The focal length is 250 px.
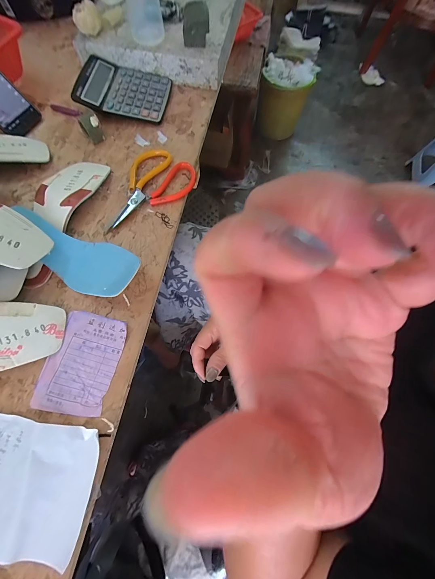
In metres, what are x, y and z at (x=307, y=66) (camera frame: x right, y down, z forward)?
(0.421, -1.048, 1.164)

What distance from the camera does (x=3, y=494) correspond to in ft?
0.918

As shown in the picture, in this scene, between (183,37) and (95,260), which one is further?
(183,37)

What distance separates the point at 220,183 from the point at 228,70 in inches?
18.29

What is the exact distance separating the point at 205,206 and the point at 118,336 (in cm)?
101.9

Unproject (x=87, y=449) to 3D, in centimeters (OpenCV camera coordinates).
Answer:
(-15.8, 19.5, 30.1)

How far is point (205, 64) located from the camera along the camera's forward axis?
492mm

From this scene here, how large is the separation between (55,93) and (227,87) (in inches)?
25.63

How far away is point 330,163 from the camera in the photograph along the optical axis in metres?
1.335

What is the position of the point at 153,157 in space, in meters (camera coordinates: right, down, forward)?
(-0.117, -0.244, 0.457)

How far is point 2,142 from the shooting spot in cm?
43.2

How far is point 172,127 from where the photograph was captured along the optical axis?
49.1 cm

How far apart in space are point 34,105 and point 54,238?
0.347 m

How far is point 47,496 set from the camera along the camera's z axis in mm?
279

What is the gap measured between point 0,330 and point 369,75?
7.545ft

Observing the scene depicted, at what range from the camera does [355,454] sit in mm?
80

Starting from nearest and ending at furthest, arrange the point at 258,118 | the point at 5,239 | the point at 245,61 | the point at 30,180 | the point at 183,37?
the point at 5,239 < the point at 30,180 < the point at 183,37 < the point at 245,61 < the point at 258,118

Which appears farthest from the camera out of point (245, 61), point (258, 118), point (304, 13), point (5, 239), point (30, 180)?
point (304, 13)

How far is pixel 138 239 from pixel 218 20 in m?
0.499

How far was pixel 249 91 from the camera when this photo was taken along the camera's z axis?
0.911m

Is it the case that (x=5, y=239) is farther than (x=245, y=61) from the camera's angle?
No

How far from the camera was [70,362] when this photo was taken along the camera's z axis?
33.9 cm

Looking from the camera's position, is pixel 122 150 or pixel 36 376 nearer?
pixel 36 376
